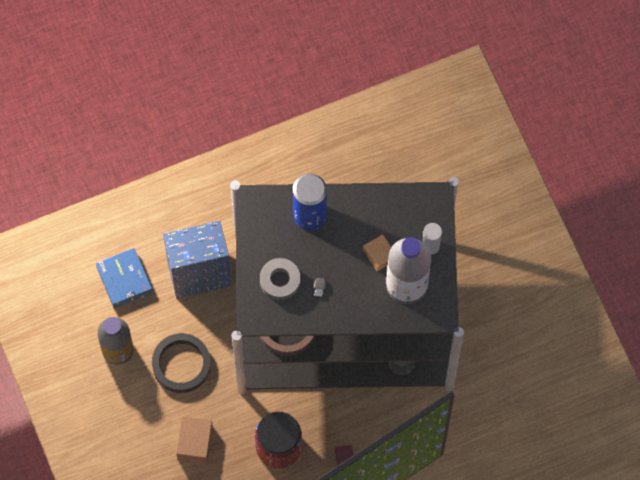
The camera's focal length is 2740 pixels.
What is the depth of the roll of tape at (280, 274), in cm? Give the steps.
Physical span: about 6.8 cm
Endpoints: (280, 258), (280, 299)
Span in the image = 299 - 258 = 41 px
Depth = focal length * physical span / span in the image = 2740 * 6.8 / 41 = 454.4 cm
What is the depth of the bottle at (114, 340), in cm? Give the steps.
Physical span: about 5.4 cm
Endpoints: (100, 344), (131, 337)
Span in the image = sqrt((131 - 100)^2 + (344 - 337)^2) = 32 px
Depth = focal length * physical span / span in the image = 2740 * 5.4 / 32 = 462.4 cm
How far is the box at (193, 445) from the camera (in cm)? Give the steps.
Physical span: about 7.1 cm
Endpoints: (191, 460), (197, 418)
Span in the image = sqrt((197 - 191)^2 + (460 - 418)^2) = 42 px
Depth = focal length * physical span / span in the image = 2740 * 7.1 / 42 = 463.2 cm
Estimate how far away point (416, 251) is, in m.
4.22
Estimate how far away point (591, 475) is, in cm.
464.7
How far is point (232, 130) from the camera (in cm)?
550.0
